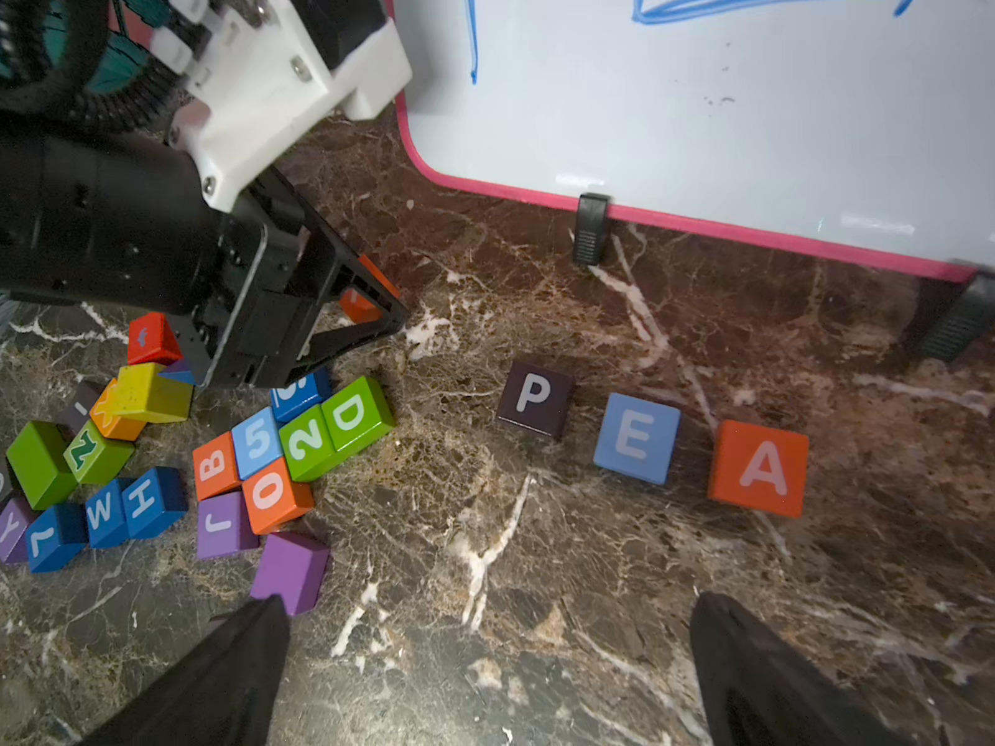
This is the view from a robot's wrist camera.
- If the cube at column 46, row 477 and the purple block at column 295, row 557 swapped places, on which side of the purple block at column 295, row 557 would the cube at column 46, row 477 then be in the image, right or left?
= right
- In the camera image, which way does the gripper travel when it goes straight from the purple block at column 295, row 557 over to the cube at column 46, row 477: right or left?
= left
